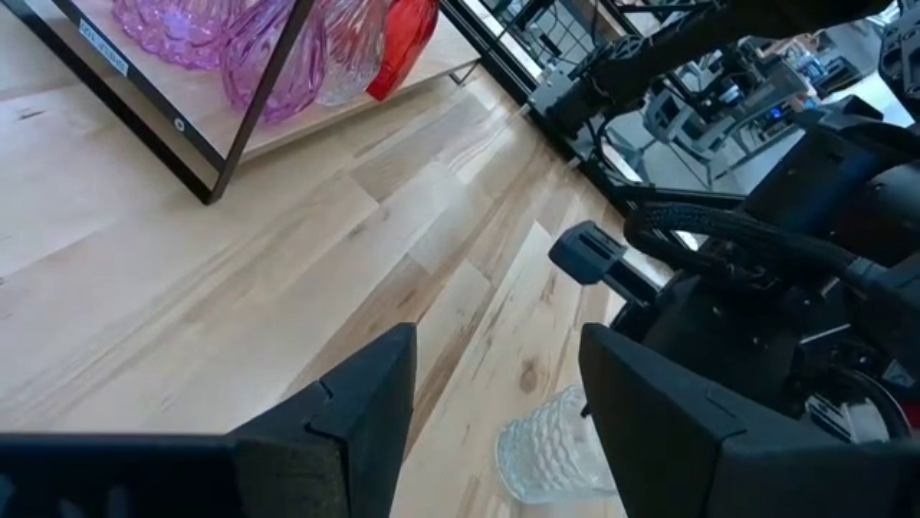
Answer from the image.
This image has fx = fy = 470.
Q1. need to line up on the red vase near column 413, row 30, how much each way
A1. left 5.0 cm and up 10.3 cm

Q2. Measure the gap from the fingertips to the pink vase near column 177, row 28.
A2. 28.6 cm

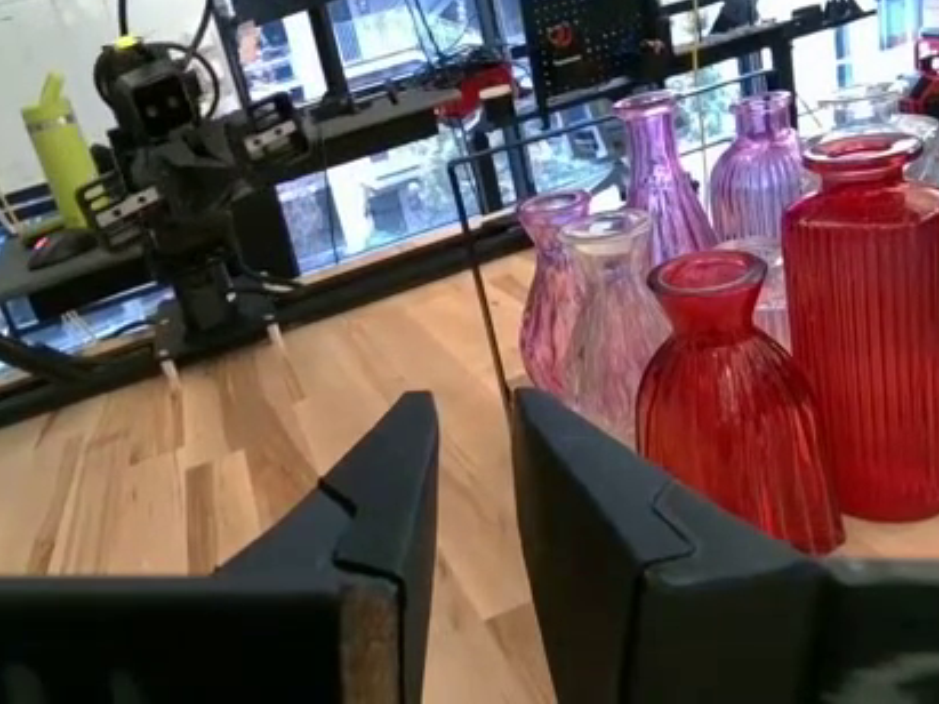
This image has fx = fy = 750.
Q3. Measure the gap from the fingertips to the red vase near column 873, row 227.
A3. 19.2 cm

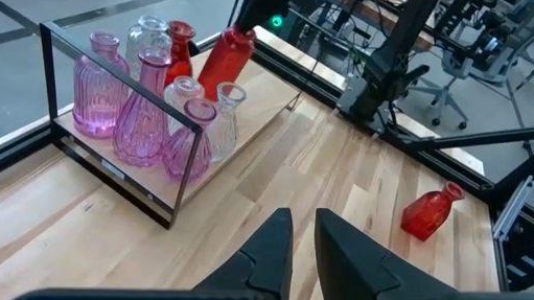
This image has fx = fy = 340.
Q4. Measure the gap from the fingertips to the pink vase near column 198, row 109.
A4. 29.4 cm

